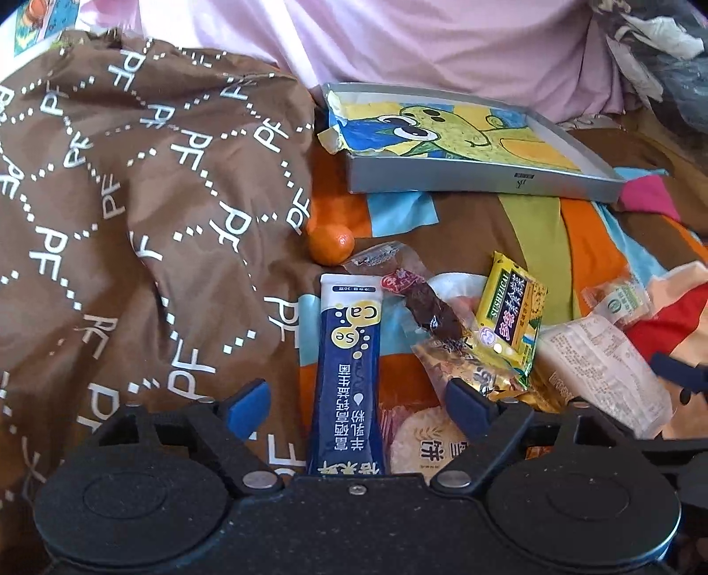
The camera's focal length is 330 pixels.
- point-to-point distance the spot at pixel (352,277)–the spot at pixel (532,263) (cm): 16.1
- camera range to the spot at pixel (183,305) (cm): 15.9
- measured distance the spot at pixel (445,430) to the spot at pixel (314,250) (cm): 15.4
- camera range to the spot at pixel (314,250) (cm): 24.1
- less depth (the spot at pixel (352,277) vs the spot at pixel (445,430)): spot at pixel (445,430)
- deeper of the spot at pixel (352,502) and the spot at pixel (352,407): spot at pixel (352,407)
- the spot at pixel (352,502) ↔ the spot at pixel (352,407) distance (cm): 10.7
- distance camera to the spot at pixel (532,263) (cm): 26.2
